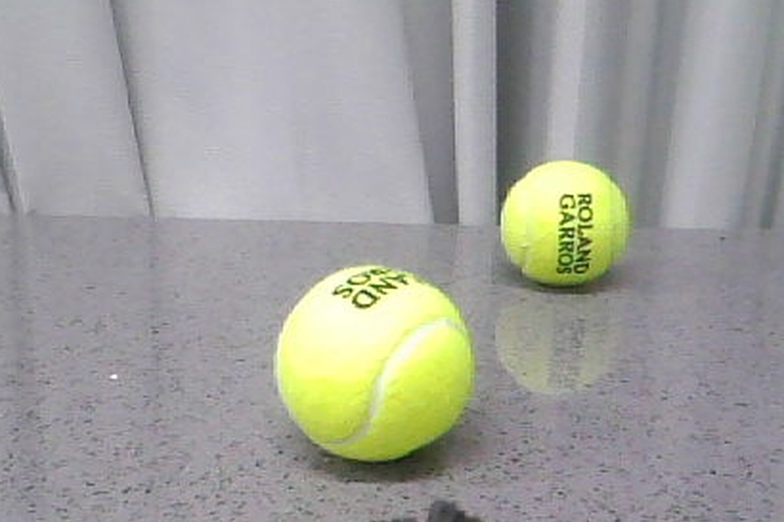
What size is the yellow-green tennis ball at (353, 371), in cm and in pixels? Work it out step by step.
Real size ≈ 6.8 cm
Endpoints: (285, 406), (462, 317)
Size in pixels = √((462 - 285)² + (406 - 317)²) = 198 px
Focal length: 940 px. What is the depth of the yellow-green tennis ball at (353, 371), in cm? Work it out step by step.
Depth = focal length · real size / size in pixels = 940 · 6.8 / 198 = 32.3 cm
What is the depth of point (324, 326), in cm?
30.6
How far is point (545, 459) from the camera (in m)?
0.34
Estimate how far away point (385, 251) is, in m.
0.59
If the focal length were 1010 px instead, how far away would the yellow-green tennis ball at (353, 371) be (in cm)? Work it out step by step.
Depth = focal length · real size / size in pixels = 1010 · 6.8 / 198 = 34.7 cm
